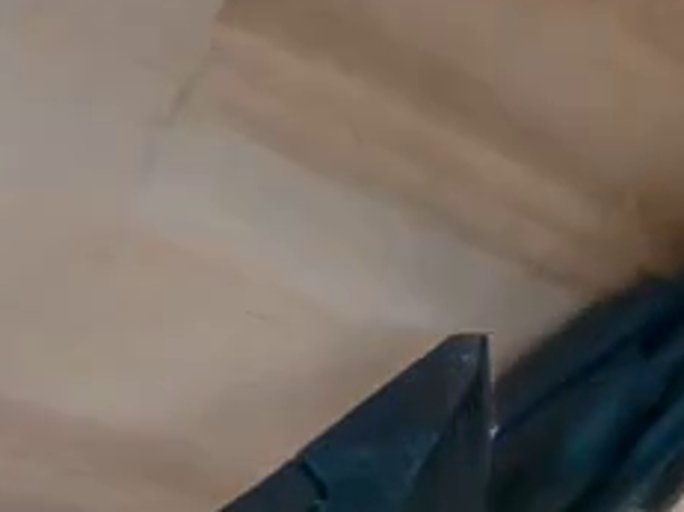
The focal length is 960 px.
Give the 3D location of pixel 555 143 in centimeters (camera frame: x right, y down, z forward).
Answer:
(2.6, -1.3, 11.3)

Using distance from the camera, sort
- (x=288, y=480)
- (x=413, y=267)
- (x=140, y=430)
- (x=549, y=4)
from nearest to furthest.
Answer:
(x=288, y=480) < (x=549, y=4) < (x=413, y=267) < (x=140, y=430)

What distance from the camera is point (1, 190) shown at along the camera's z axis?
122 mm

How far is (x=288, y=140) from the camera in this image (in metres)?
0.115

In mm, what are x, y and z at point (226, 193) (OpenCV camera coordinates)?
(-13, -8, 120)

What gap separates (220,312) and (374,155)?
3.1 cm

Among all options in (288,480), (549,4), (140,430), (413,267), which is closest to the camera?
(288,480)

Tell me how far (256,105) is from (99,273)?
0.032 metres

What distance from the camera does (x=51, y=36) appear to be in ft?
0.361

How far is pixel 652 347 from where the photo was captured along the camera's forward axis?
118 millimetres

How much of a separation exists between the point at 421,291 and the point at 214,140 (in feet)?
0.107

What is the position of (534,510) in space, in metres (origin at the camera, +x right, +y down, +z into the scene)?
(0.025, 0.033, 0.125)

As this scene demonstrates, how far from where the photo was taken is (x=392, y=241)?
0.403 feet

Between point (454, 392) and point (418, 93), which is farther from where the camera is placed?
point (418, 93)

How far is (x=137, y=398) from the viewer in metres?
0.142

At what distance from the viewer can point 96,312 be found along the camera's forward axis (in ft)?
0.436

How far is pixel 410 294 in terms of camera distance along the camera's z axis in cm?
12.8

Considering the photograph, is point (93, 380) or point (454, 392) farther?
point (93, 380)

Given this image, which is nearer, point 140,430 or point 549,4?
point 549,4

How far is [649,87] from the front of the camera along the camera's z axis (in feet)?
0.351

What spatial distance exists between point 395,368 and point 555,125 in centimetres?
4.3

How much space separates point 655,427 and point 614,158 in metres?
0.035
